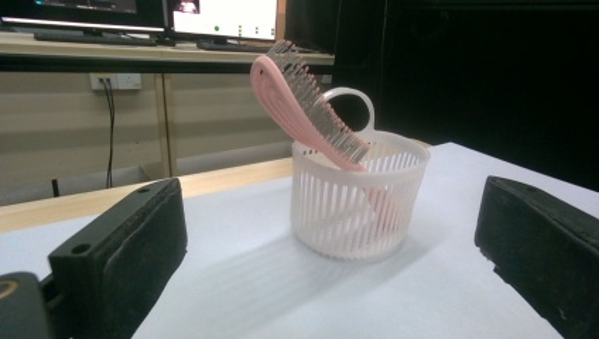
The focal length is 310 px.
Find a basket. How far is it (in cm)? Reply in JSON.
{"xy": [352, 206], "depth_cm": 25.1}
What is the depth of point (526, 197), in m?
0.076
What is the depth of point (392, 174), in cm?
24.5
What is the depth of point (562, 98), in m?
1.000
